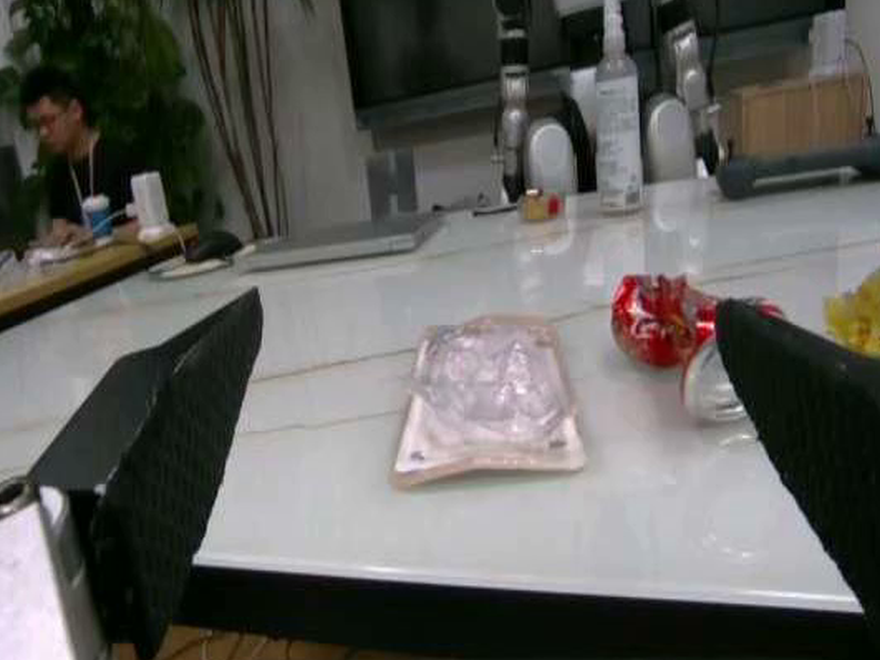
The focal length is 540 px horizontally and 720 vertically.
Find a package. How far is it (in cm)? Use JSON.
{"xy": [491, 407], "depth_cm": 33.3}
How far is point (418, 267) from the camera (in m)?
0.690
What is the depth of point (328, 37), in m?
2.650
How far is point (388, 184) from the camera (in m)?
2.208
